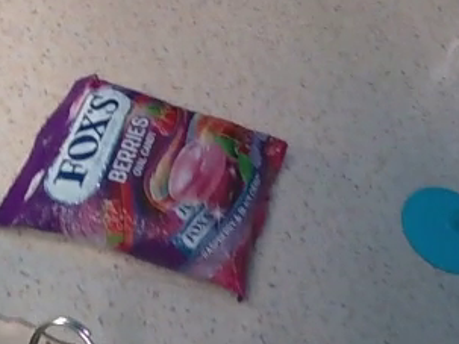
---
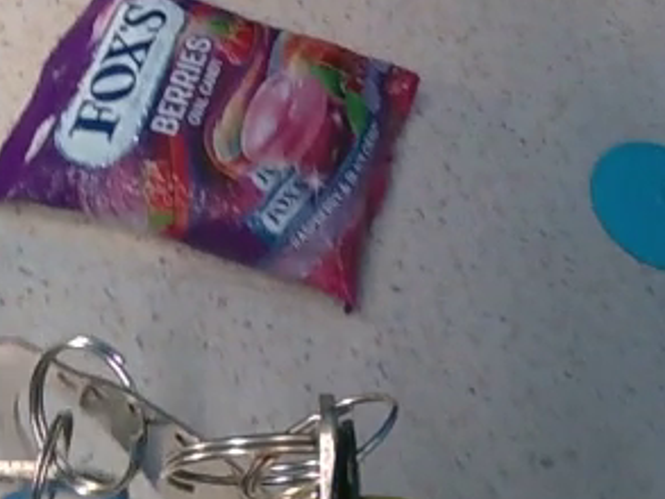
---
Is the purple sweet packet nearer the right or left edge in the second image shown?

Left

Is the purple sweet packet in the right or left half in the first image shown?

Left

